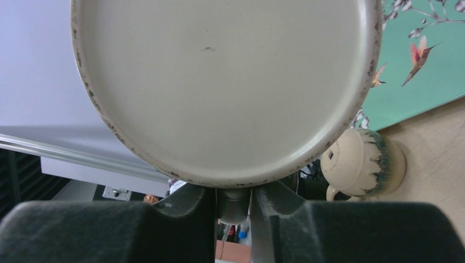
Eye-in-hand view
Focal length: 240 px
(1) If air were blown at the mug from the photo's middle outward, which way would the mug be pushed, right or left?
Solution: right
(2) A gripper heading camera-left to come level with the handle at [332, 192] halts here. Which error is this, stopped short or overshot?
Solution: overshot
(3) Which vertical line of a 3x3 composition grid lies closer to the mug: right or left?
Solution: right
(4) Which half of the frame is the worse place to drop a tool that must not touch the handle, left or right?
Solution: right
